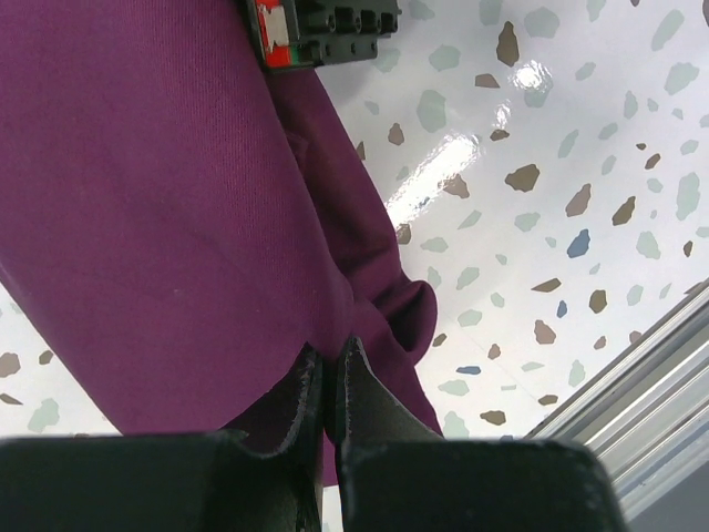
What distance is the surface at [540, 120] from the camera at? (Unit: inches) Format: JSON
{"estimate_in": 9.1}
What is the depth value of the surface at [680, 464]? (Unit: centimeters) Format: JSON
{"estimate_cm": 32.2}
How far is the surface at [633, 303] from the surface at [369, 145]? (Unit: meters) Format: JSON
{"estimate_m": 0.198}
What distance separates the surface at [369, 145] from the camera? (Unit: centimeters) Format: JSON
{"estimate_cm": 22.6}
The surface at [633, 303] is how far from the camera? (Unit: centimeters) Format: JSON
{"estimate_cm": 27.6}
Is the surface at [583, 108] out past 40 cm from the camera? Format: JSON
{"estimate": false}
